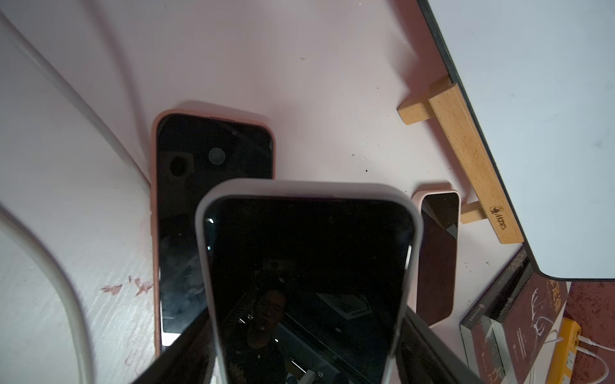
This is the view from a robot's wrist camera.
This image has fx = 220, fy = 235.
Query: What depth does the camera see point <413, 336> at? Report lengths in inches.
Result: Roughly 2.9 in.
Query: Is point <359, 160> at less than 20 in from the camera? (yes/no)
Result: Yes.
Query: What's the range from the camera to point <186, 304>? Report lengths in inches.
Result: 5.3 in from the camera.
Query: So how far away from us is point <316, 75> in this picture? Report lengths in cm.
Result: Estimated at 18.0 cm.
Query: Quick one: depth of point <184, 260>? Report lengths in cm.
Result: That's 13.3 cm.
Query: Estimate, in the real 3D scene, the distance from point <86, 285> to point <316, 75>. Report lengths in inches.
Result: Roughly 8.1 in.
